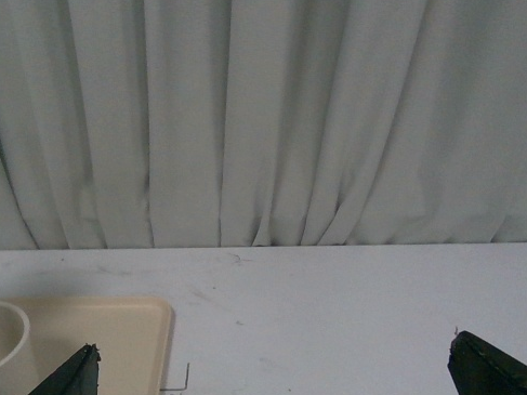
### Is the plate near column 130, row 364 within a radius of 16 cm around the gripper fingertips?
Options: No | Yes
No

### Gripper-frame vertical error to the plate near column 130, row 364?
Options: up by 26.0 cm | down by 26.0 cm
down by 26.0 cm

